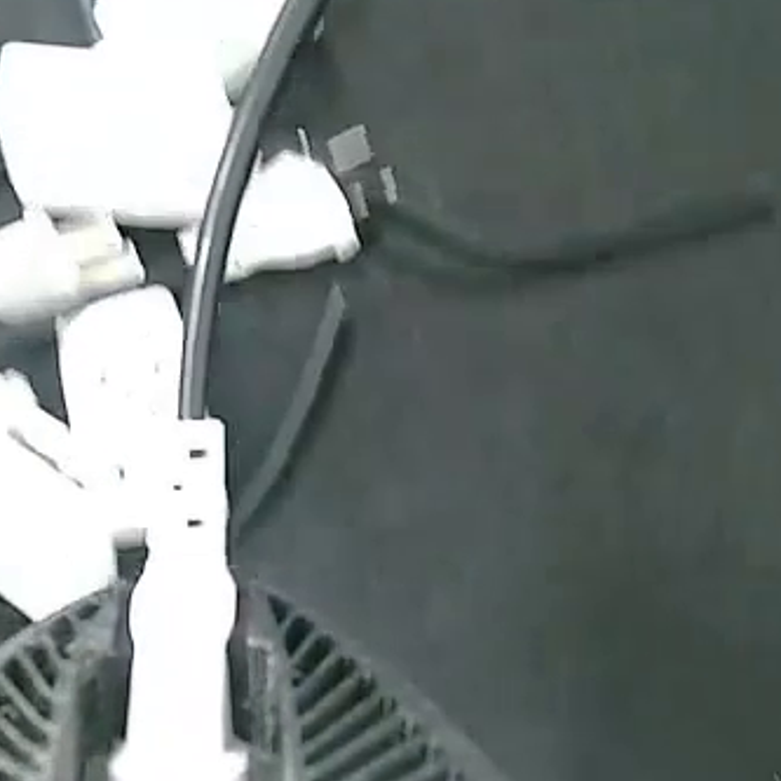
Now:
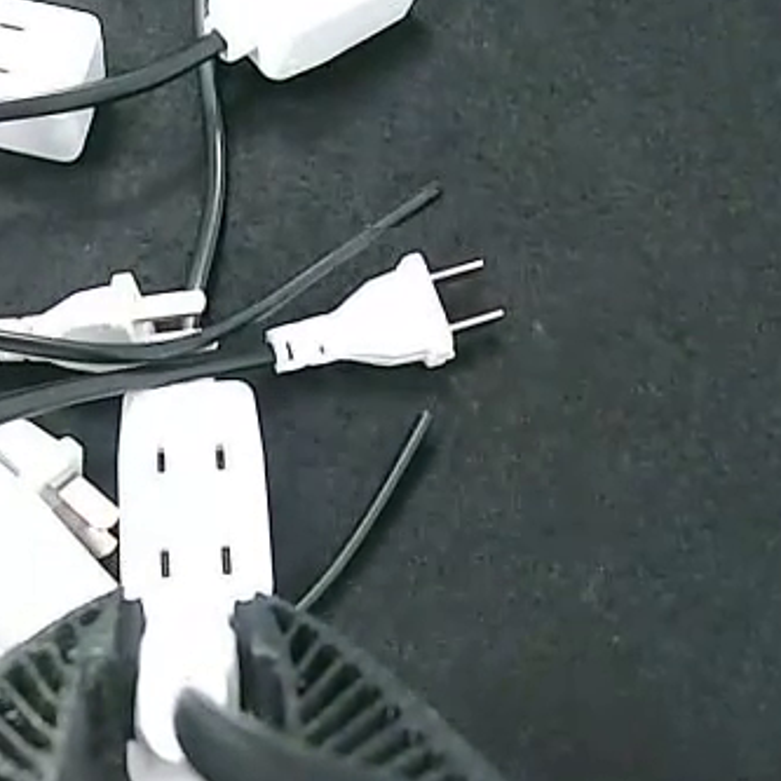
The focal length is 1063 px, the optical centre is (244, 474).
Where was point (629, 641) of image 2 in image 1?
[563, 468]
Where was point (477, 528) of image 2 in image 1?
[408, 392]
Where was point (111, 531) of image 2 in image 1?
[70, 458]
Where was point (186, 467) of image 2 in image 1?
[126, 380]
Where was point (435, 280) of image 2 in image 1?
[336, 177]
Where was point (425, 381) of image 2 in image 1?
[335, 268]
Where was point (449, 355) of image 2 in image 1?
[356, 246]
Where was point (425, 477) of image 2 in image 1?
[354, 354]
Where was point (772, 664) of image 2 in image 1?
[699, 466]
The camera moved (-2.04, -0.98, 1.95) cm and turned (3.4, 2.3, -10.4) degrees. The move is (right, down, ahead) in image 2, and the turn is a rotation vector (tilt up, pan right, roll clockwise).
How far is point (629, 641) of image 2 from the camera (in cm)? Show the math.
Same point in image 1: (563, 468)
Lens distortion: small
With the camera's turn undone = (563, 468) rotated by (-3.4, -2.3, 10.4) degrees = (508, 584)
Shift in x = 508 − 629 = -121 px
Pixels from centre = 508 − 244 = 264 px
Depth = (focal length × move right − pixels from centre × move ahead) ÷ shift = (1063 × (-2.04) − 264 × 1.95) ÷ (-121) = (-2168.52 − 514.8) ÷ (-121) = -2683.32 ÷ (-121) = 22.2 cm
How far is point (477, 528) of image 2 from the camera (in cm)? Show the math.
Same point in image 1: (408, 392)
Lens distortion: small
With the camera's turn undone = (408, 392) rotated by (-3.4, -2.3, 10.4) degrees = (371, 482)
Shift in x = 371 − 477 = -106 px
Pixels from centre = 371 − 244 = 127 px
Depth = (focal length × move right − pixels from centre × move ahead) ÷ shift = (1063 × (-2.04) − 127 × 1.95) ÷ (-106) = (-2168.52 − 247.65) ÷ (-106) = -2416.17 ÷ (-106) = 22.8 cm
